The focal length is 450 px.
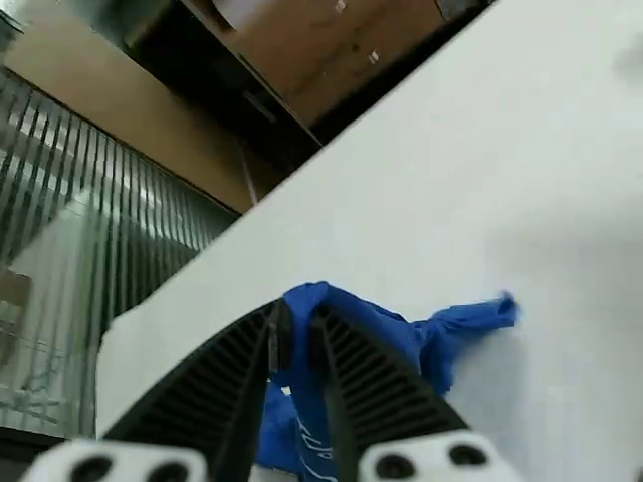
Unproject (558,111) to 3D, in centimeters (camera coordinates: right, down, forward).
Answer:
(21.0, -11.5, 40.5)

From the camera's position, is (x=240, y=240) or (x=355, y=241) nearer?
(x=355, y=241)

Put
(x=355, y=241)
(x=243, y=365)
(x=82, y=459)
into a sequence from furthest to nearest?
(x=355, y=241) → (x=243, y=365) → (x=82, y=459)

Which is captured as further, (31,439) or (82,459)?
(31,439)

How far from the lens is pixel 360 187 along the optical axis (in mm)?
512

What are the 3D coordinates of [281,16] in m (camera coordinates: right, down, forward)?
(-0.129, -0.737, 1.496)

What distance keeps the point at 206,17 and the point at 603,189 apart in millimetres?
1524

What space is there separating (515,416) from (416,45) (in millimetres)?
1485

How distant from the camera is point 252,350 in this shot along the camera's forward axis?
10.6 centimetres

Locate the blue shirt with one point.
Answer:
(402, 325)

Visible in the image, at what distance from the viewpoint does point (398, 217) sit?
0.460 m

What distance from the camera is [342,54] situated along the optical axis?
1.591 meters

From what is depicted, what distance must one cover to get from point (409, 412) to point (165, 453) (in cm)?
4.4

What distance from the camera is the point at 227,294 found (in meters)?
0.564

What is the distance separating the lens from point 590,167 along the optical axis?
1.203ft

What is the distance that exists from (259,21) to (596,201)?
1.418 m

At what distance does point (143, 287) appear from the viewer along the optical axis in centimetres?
111.7

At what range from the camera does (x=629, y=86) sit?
1.228ft
